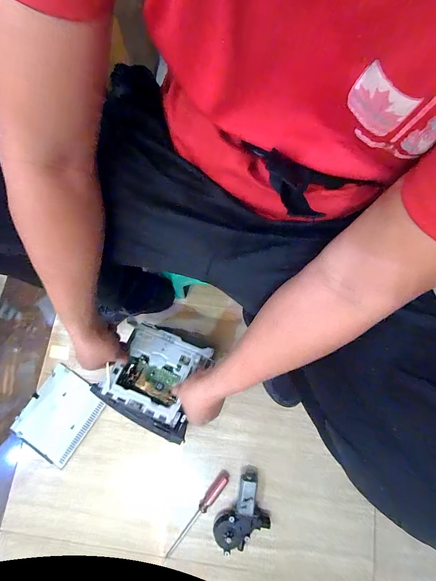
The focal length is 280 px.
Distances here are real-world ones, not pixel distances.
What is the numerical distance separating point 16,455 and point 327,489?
0.699 metres

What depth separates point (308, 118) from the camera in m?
0.239

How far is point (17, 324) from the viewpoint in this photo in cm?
69.5

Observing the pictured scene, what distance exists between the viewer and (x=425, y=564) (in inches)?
23.49

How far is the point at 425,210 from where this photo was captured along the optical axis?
0.182 m

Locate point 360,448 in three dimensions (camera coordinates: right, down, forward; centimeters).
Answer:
(15.1, 16.8, 29.6)

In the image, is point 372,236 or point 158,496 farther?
point 158,496

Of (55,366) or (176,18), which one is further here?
(55,366)

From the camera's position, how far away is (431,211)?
0.589ft

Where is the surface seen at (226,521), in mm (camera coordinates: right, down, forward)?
(18, 494, 598)

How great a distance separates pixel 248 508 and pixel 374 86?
0.722m

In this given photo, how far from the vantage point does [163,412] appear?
1.565 feet

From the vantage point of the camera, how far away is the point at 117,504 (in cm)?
63.0

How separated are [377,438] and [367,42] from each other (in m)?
0.326

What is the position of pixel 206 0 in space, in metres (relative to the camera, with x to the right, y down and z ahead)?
(-0.006, -0.170, 0.164)

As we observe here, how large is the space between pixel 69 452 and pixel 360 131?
0.783 meters

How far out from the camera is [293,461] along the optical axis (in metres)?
0.642

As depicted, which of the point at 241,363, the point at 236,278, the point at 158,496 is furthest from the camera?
the point at 158,496

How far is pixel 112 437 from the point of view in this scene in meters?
0.657

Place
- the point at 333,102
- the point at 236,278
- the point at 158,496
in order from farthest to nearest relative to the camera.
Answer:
the point at 158,496, the point at 236,278, the point at 333,102

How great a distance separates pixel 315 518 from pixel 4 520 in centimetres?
67.2

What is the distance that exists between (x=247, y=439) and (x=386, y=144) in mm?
643

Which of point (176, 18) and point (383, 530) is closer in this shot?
point (176, 18)
